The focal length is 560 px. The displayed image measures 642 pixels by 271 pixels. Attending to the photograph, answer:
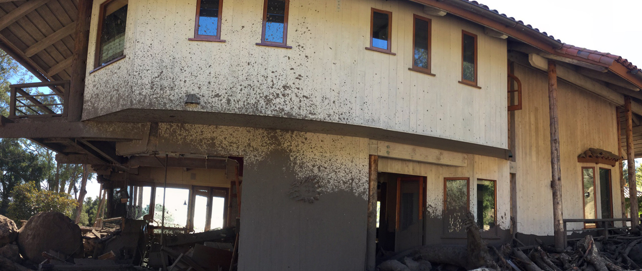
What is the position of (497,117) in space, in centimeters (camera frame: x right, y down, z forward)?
(405, -41, 1289)

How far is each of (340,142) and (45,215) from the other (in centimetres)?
840

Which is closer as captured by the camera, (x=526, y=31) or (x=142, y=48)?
(x=142, y=48)

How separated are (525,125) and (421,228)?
4350mm

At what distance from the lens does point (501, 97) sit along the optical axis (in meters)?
13.0

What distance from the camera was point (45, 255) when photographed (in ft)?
43.1

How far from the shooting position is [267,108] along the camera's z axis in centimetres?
1007

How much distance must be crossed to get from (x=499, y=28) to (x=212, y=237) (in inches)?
339

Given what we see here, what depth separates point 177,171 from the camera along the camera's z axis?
20.1 meters

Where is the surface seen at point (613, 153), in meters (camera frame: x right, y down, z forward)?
(9.35, 0.58, 18.01)

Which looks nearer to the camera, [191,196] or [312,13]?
[312,13]

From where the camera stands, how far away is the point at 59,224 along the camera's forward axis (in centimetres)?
1460

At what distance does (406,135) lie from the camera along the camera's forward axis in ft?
37.9

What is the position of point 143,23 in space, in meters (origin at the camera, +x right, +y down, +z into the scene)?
(-3.29, -2.08, 10.16)

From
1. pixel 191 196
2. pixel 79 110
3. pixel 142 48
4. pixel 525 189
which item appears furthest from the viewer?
pixel 191 196

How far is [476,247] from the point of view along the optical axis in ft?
37.0

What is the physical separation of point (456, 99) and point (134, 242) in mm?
9310

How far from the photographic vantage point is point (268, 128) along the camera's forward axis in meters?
11.5

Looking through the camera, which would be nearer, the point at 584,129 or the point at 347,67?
the point at 347,67

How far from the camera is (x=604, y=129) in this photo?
1827 centimetres

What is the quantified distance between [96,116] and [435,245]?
306 inches

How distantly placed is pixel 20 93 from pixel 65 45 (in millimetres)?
3530

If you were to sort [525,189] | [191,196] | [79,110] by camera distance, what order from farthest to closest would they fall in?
[191,196] → [525,189] → [79,110]
